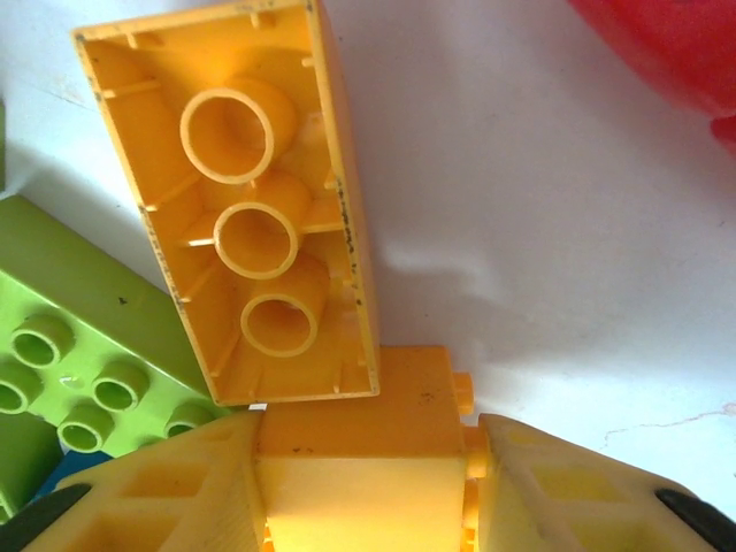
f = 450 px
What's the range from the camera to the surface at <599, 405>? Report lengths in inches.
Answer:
Maybe 4.4 in.
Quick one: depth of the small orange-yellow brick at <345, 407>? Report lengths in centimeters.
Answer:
The small orange-yellow brick at <345, 407> sits about 8.7 cm away.
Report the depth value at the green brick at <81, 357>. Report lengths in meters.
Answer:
Approximately 0.087 m.
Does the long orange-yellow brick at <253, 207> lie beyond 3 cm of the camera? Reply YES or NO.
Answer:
YES
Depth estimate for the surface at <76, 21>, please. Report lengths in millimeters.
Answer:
The camera is 76 mm from the surface at <76, 21>.
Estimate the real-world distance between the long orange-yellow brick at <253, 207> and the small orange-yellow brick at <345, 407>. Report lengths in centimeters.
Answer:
The distance is about 4.2 cm.
